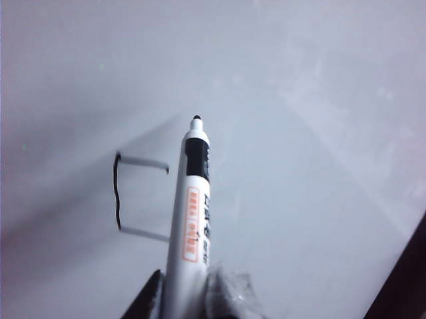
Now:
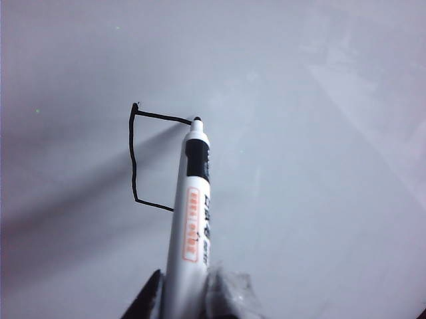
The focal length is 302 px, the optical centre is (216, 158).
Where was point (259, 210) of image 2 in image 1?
[226, 235]
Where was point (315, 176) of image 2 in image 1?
[267, 206]
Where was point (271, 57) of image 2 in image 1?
[226, 119]
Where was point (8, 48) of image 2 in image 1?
[20, 114]
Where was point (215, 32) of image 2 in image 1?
[183, 102]
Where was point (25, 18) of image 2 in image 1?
[36, 93]
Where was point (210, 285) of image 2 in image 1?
on the gripper
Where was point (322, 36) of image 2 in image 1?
[261, 104]
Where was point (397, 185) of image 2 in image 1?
[330, 210]
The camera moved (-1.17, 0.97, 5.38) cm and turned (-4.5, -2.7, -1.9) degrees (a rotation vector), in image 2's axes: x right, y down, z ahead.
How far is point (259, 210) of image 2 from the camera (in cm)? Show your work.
In image 1: (226, 235)
Lens distortion: small
Corrected for the turn = (226, 235) rotated by (4.5, 2.7, 1.9) degrees = (238, 211)
Shift in x = 238 - 259 = -21 px
Pixels from centre = 238 - 216 = 22 px
Depth = (focal length * move right - pixels from centre * move ahead) / shift = (302 * (-1.17) - 22 * 5.38) / (-21) = (-353.34 - 118.36) / (-21) = -471.7 / (-21) = 22.5 cm
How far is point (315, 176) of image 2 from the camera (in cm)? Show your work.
In image 1: (267, 206)
Lens distortion: small
Corrected for the turn = (267, 206) rotated by (4.5, 2.7, 1.9) degrees = (280, 184)
Shift in x = 280 - 315 = -35 px
Pixels from centre = 280 - 216 = 64 px
Depth = (focal length * move right - pixels from centre * move ahead) / shift = (302 * (-1.17) - 64 * 5.38) / (-35) = (-353.34 - 344.32) / (-35) = -697.66 / (-35) = 19.9 cm
